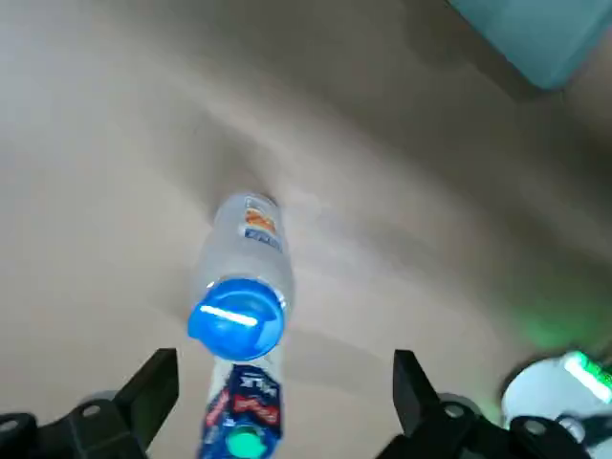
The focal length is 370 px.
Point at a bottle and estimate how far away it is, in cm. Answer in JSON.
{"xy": [241, 313], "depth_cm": 26.3}
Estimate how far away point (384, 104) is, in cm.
46.8
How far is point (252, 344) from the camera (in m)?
0.27
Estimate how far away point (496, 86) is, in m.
0.48
